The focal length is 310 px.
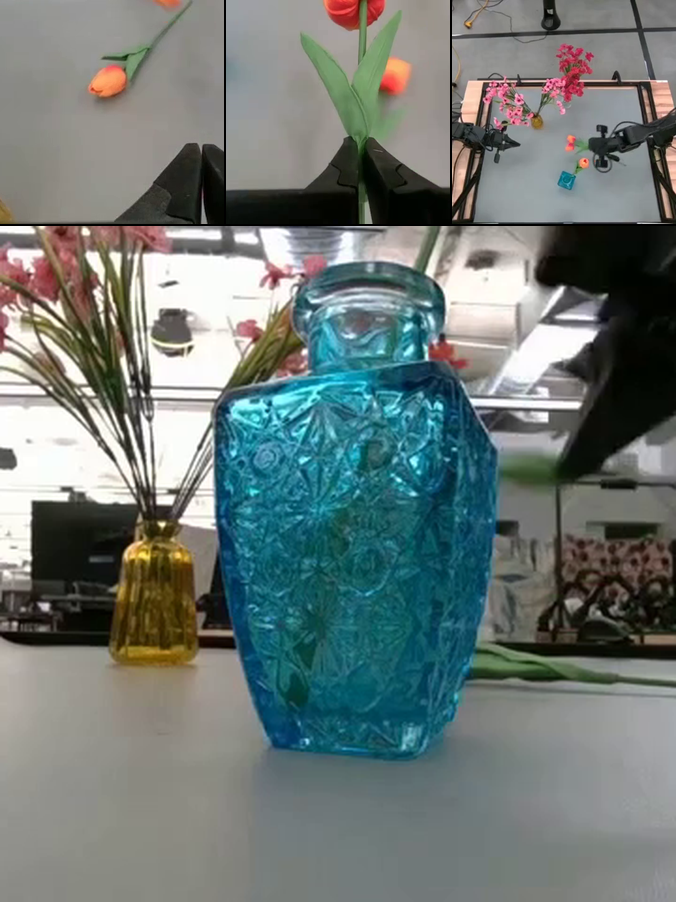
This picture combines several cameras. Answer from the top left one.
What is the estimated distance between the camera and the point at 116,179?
0.283 m

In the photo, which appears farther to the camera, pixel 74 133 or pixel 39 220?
pixel 74 133

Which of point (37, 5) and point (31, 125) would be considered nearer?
point (31, 125)

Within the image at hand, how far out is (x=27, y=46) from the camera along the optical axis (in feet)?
1.659

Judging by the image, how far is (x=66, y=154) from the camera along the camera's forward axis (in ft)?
1.038

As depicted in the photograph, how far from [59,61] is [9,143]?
0.158 metres

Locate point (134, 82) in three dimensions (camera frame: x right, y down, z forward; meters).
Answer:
(0.030, -0.037, 0.393)

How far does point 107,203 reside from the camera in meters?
0.266

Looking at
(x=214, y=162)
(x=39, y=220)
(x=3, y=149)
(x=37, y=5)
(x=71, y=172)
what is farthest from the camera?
(x=37, y=5)

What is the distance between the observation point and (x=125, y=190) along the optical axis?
27.2 cm

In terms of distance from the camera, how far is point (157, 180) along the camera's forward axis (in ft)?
0.253

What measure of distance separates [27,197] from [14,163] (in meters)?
0.045

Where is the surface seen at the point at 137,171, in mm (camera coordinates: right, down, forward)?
(24, 54, 286)

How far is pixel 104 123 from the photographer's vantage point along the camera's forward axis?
0.343 meters

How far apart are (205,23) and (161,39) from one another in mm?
86

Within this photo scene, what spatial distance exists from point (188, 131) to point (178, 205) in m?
0.257

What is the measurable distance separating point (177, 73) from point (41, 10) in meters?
0.337

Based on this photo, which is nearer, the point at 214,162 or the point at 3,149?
the point at 214,162

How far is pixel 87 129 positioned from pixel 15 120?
0.085 metres

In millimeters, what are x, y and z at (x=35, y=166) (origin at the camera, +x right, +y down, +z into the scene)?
(-70, 51, 312)

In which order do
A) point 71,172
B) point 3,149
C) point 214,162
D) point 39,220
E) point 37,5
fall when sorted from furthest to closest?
point 37,5 > point 3,149 > point 71,172 > point 39,220 > point 214,162

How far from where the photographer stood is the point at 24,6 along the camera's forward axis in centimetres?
64.3

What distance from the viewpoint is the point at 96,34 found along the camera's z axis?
0.508 meters
